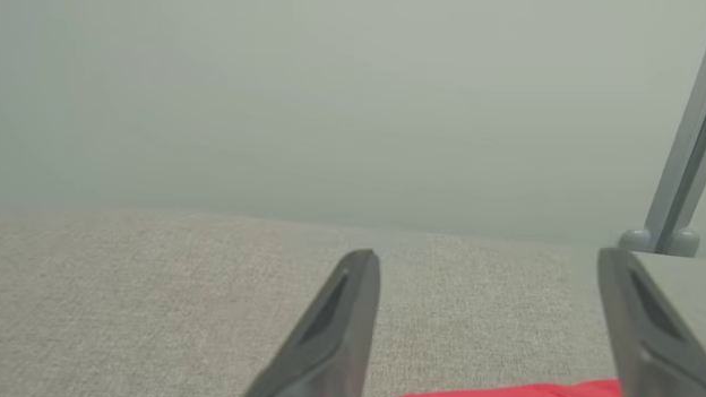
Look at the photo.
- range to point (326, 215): 0.691 m
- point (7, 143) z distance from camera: 0.703 m
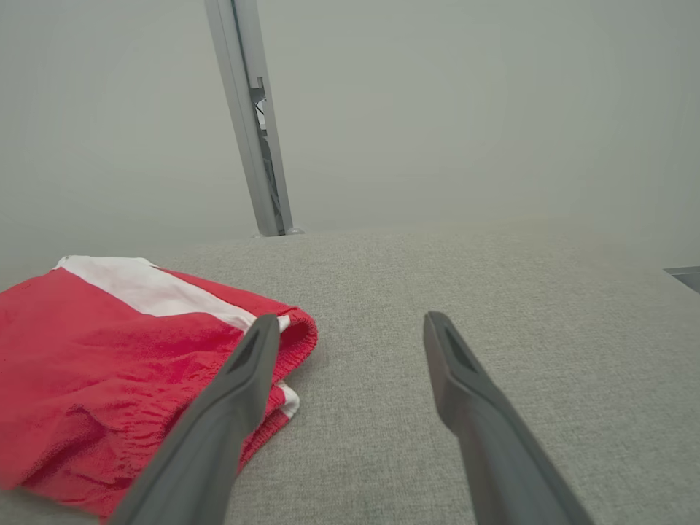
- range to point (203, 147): 0.628 m
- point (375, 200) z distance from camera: 0.702 m
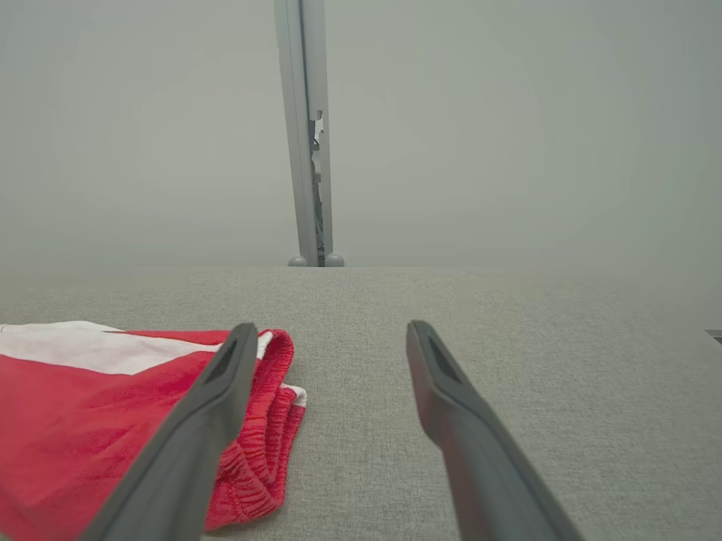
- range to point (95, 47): 0.572 m
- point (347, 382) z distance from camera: 0.260 m
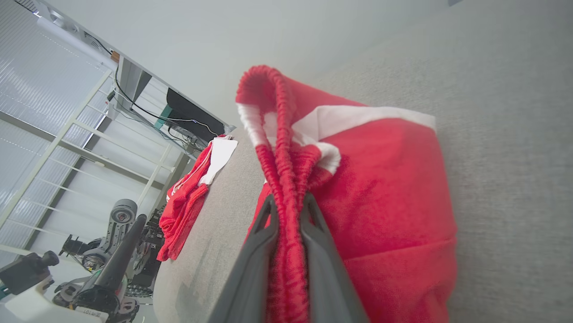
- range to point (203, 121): 1.613 m
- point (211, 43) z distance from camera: 0.708 m
